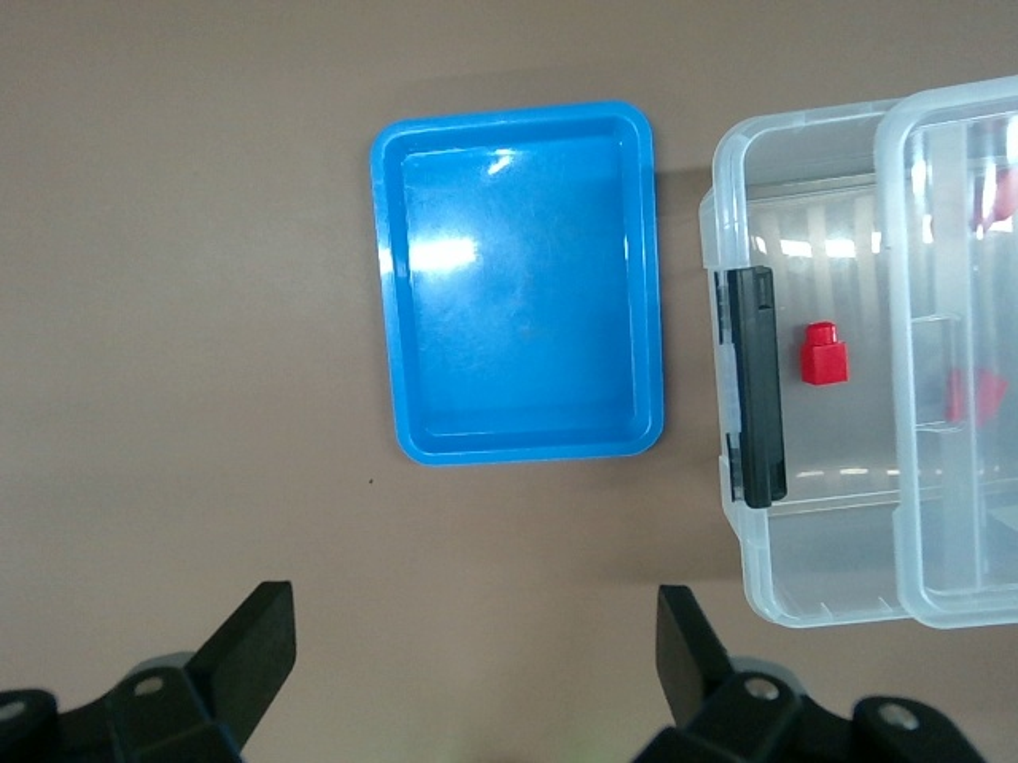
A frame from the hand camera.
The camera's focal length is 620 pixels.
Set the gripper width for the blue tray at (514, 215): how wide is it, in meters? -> 0.266 m
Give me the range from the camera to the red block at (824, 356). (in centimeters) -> 57.4 cm
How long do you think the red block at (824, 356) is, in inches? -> 2.3 in
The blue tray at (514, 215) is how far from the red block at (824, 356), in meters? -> 0.323 m
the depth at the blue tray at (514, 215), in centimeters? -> 60.3 cm
